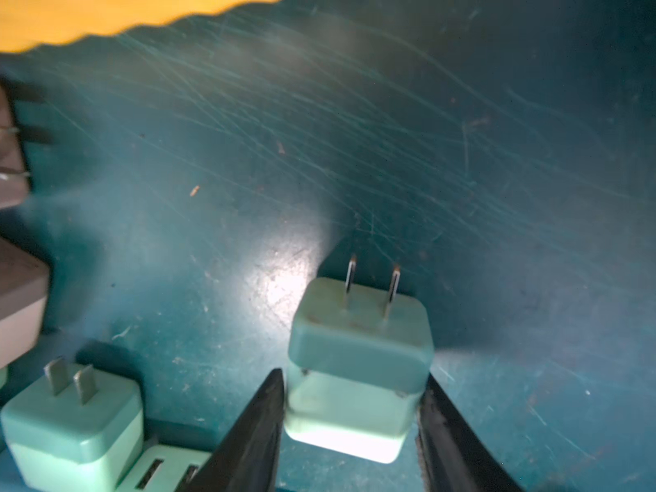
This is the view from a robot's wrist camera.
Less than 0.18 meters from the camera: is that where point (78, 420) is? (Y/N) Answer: Y
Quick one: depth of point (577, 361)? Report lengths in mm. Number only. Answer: 94
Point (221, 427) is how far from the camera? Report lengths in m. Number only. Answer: 0.136
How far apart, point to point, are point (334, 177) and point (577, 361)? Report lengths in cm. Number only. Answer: 10.3
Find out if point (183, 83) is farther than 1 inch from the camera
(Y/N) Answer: Y
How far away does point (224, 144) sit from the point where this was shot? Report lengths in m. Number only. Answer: 0.089
